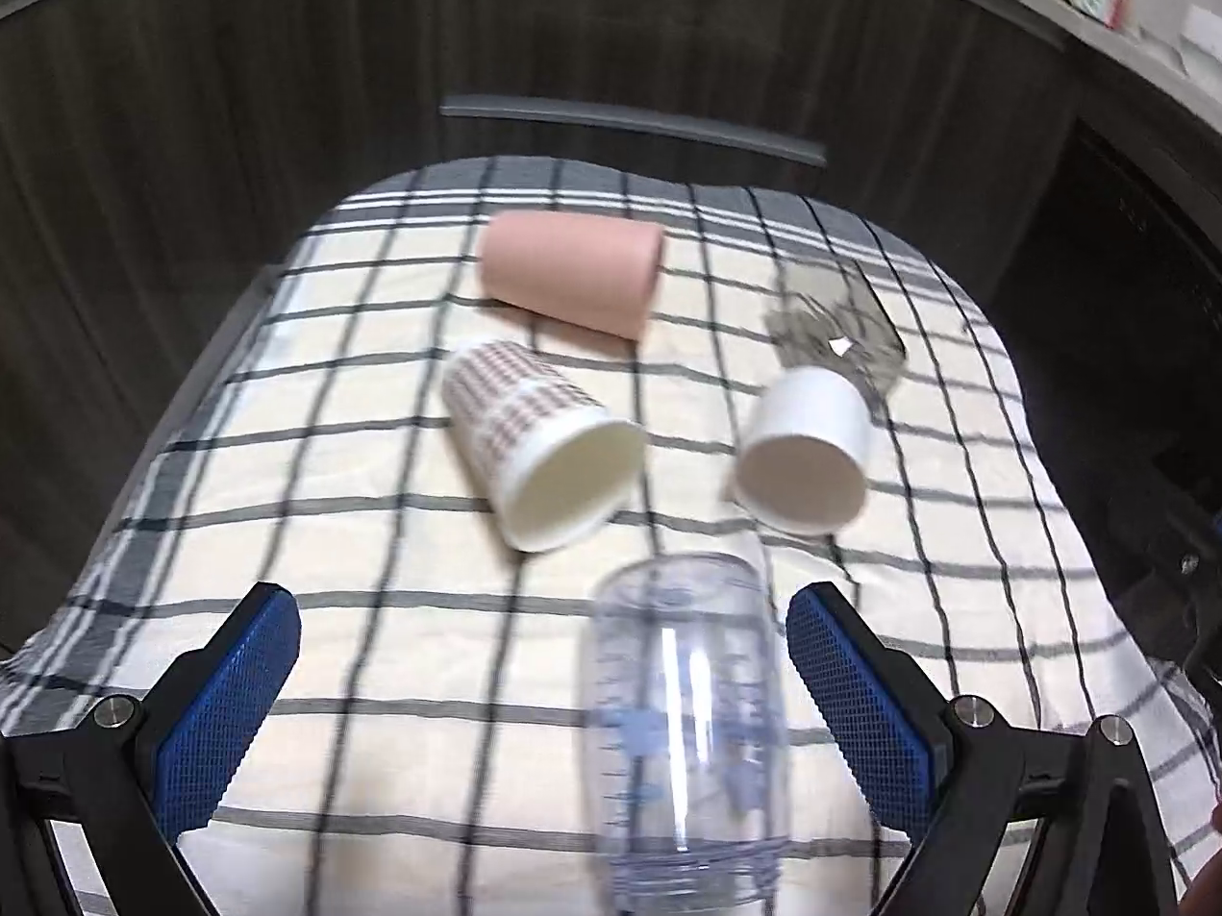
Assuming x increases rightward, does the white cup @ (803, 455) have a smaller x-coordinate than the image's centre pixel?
no

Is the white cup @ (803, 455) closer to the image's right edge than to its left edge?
yes

